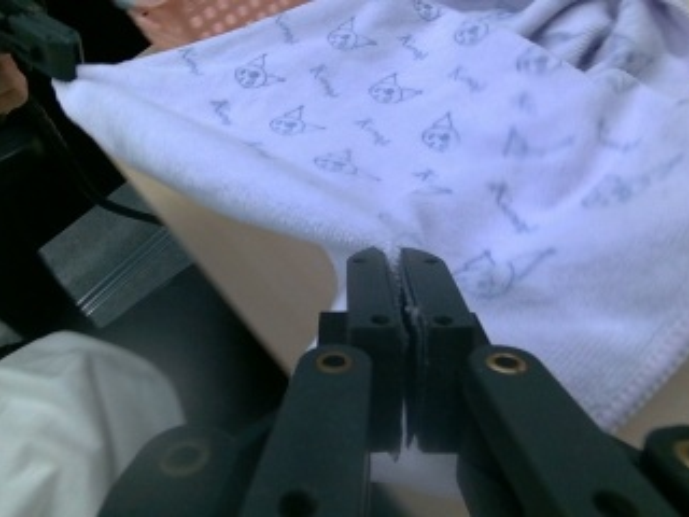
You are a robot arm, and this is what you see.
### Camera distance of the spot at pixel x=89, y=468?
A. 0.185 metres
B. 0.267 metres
B

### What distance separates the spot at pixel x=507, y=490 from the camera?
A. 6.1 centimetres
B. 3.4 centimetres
A

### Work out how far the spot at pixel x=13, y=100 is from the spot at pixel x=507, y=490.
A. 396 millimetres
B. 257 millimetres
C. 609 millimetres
A

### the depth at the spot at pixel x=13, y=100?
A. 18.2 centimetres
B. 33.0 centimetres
B

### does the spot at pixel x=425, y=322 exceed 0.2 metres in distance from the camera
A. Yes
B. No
B

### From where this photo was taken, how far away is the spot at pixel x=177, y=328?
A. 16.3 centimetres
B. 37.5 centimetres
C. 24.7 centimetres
B

